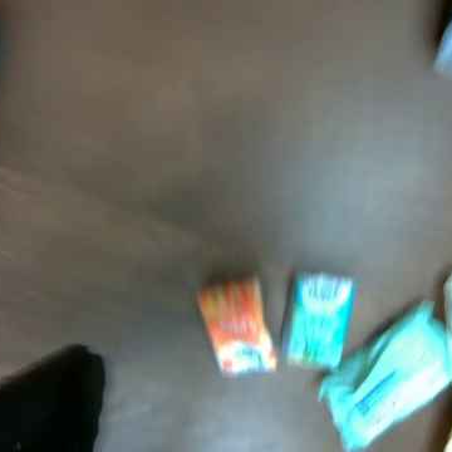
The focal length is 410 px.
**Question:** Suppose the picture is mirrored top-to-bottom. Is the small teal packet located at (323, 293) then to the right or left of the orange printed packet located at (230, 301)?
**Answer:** Right.

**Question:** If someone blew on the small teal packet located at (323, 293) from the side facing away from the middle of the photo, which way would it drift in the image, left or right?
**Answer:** Left.

